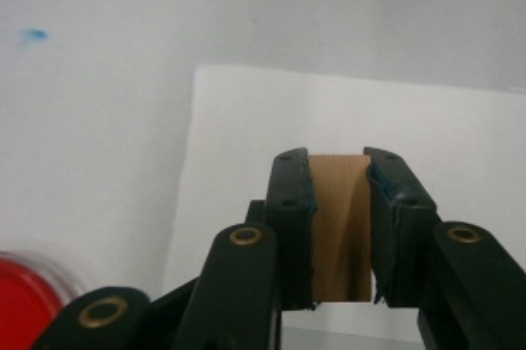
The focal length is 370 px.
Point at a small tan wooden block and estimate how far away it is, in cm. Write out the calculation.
Location: (342, 217)
Endpoints: (339, 155), (343, 300)
Size in the image = sqrt((343 - 339)^2 + (300 - 155)^2) = 145 px
Actual size ≈ 3.8 cm
Distance = focal length * actual size / size in the image = 370 * 3.8 / 145 = 9.7 cm
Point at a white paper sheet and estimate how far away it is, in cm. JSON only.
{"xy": [465, 132], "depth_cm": 14.9}
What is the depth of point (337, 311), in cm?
14.3
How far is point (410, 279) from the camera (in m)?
0.082
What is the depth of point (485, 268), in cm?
6.5
